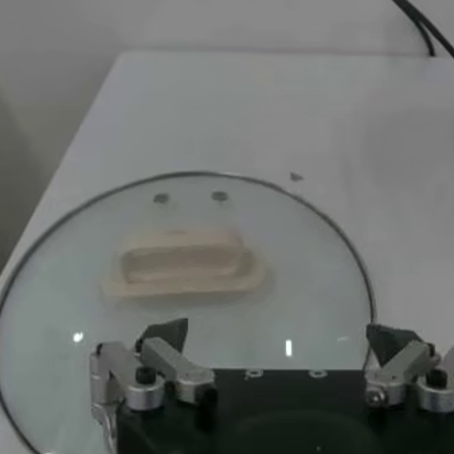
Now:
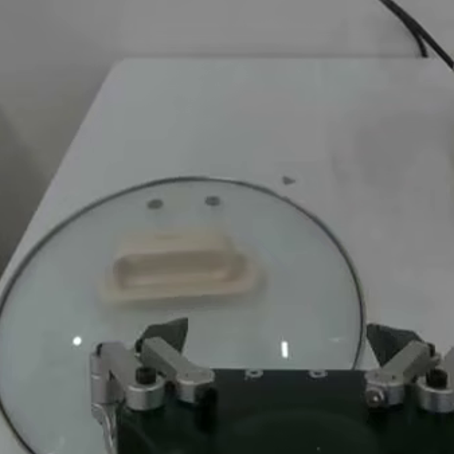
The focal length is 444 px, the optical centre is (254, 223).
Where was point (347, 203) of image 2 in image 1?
[355, 201]
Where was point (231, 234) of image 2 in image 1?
[238, 230]
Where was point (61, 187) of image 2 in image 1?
[64, 180]
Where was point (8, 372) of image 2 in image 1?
[9, 368]
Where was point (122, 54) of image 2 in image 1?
[128, 48]
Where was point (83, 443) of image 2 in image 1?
[86, 442]
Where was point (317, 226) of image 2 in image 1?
[326, 224]
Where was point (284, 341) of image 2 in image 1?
[288, 340]
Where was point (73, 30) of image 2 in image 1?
[78, 22]
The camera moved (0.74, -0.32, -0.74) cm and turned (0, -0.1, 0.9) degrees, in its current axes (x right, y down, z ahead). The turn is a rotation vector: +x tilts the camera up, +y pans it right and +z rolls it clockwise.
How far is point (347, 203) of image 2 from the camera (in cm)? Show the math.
In image 1: (355, 201)
Lens distortion: small
Corrected for the turn = (355, 201) rotated by (0, 0.1, -0.9) degrees = (355, 199)
Shift in x = 355 - 347 = 8 px, too small to triangulate
Depth ~ 43.1 cm
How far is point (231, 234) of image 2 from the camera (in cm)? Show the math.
In image 1: (238, 230)
Lens distortion: small
Corrected for the turn = (238, 230) rotated by (0, 0.1, -0.9) degrees = (239, 230)
Shift in x = 239 - 231 = 8 px, too small to triangulate
Depth ~ 39.5 cm
